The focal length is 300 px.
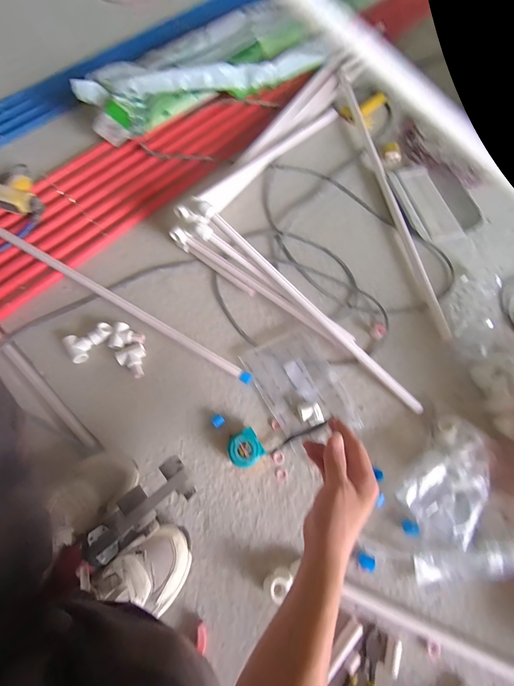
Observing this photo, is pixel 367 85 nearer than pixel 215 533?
No

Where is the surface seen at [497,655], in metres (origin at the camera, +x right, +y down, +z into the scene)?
(0.385, 0.500, 0.476)

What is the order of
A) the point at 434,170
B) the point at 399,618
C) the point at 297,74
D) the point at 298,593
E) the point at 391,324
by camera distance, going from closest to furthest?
the point at 298,593 < the point at 399,618 < the point at 391,324 < the point at 434,170 < the point at 297,74

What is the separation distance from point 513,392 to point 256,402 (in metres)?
0.518

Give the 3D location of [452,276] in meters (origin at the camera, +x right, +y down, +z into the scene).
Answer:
(0.473, -0.161, 0.720)

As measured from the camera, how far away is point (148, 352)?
0.641 metres

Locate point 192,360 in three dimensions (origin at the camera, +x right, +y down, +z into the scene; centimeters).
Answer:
(-13.6, 3.7, 63.1)

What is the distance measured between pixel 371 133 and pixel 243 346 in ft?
2.516

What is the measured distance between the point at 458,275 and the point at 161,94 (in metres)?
0.902

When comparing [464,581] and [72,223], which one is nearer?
[464,581]

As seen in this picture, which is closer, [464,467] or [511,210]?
[464,467]

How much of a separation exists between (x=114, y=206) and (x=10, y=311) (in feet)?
1.132

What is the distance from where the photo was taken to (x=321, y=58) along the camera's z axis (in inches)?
35.99

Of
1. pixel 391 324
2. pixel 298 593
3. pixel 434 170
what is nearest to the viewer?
pixel 298 593

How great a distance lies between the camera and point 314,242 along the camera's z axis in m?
0.749

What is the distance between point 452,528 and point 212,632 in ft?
1.410

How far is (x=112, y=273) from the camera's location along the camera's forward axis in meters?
0.692

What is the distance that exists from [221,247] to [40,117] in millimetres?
753

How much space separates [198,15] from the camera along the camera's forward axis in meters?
1.054

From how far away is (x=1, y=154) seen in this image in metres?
0.810

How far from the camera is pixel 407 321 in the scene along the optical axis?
0.686 metres

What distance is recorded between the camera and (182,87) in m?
0.795

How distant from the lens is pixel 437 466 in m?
0.521
